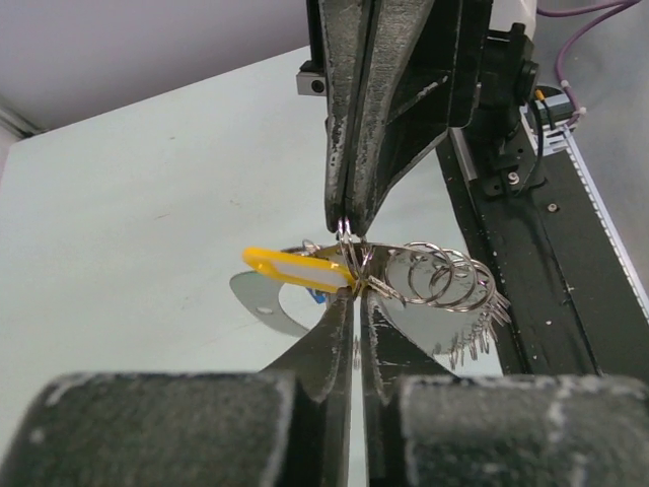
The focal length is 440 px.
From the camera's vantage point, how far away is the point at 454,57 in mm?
158

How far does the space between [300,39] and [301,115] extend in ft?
0.649

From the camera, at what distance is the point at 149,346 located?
1.814 feet

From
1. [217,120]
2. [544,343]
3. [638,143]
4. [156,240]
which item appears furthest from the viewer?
[217,120]

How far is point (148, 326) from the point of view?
567 millimetres

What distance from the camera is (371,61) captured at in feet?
0.421

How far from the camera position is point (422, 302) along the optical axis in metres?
0.142

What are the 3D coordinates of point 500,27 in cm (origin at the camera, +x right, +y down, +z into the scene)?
(16.5, -20.2, 39.4)

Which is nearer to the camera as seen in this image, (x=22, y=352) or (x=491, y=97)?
(x=491, y=97)

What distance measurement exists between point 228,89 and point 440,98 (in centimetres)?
60.5

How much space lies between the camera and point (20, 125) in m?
0.833

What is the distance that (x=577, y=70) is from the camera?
526 millimetres

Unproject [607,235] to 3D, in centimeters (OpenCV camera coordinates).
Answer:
(29.7, -0.8, 43.0)

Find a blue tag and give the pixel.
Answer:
(317, 297)

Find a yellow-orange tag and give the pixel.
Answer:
(295, 269)

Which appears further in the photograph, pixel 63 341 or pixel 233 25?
pixel 233 25

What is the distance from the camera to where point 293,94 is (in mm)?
660

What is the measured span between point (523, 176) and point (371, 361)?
0.461 m

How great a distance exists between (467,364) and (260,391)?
43.9cm
